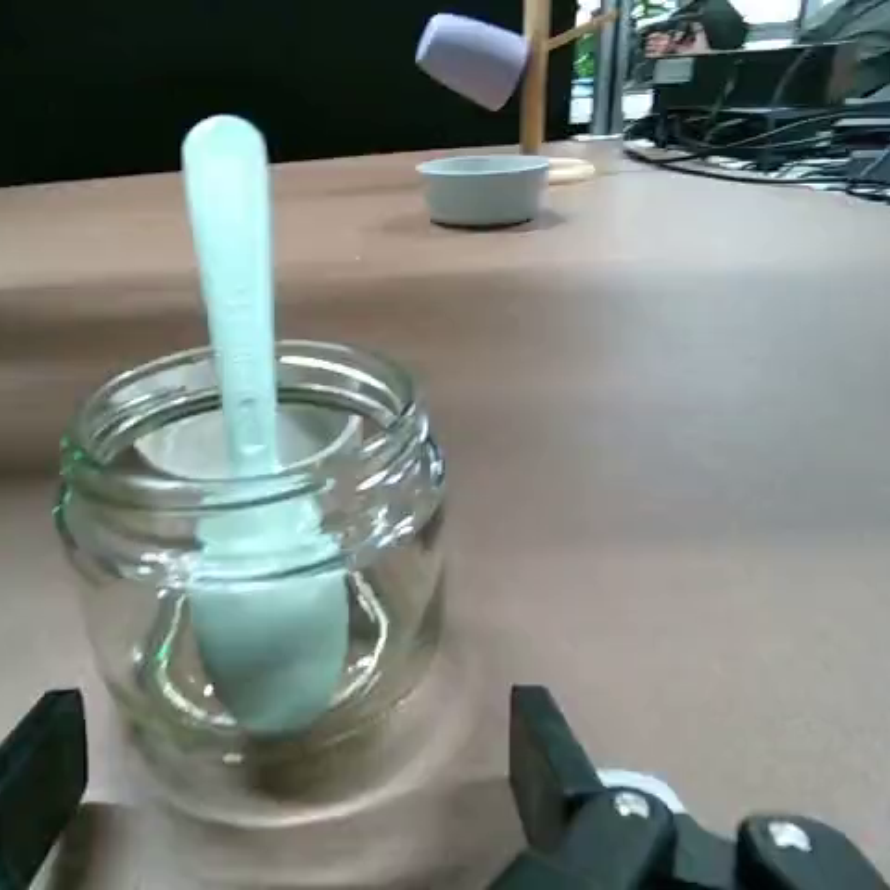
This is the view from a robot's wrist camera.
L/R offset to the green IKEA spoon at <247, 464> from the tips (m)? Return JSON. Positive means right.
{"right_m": -0.013}
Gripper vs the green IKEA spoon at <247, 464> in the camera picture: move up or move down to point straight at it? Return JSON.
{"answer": "up"}
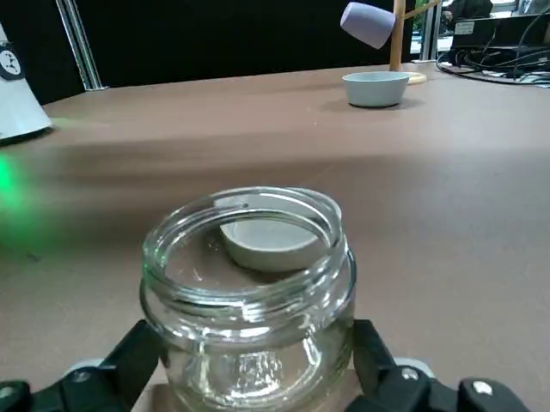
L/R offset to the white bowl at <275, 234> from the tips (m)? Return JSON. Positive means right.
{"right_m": 0.008}
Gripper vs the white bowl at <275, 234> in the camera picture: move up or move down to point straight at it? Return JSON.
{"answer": "up"}
